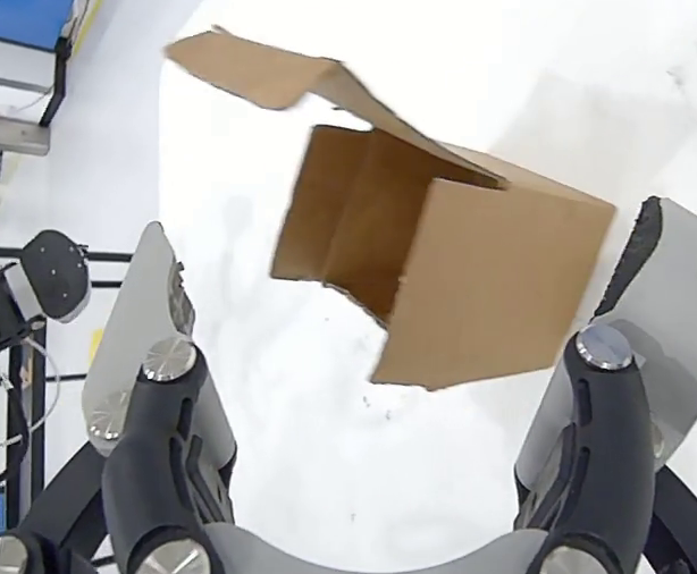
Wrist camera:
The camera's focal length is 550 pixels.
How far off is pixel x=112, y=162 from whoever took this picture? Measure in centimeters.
283.3 centimeters from the camera.
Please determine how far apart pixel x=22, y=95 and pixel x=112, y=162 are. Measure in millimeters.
About 1538 millimeters.
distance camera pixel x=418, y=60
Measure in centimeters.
The depth is 32.0 centimeters.
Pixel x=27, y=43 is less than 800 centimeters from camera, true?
yes
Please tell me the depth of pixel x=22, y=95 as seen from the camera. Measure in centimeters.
I'd say 374.4 centimeters.
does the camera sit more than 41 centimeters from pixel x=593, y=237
no
